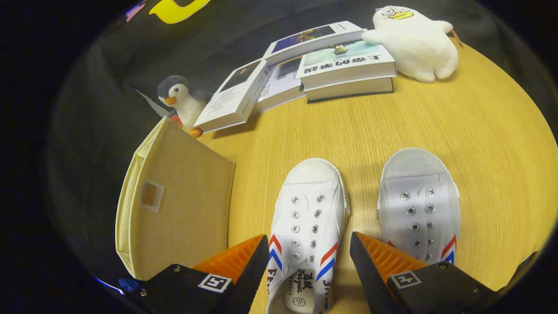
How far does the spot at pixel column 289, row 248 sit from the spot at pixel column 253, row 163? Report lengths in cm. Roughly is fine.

Approximately 21 cm

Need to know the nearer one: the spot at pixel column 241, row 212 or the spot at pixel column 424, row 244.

The spot at pixel column 424, row 244

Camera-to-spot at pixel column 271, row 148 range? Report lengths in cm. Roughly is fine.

Approximately 33 cm

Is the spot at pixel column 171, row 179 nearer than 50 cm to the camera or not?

Yes

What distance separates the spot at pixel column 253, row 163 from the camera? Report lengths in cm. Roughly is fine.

Approximately 34 cm

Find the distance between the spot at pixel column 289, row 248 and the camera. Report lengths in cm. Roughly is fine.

Approximately 16 cm

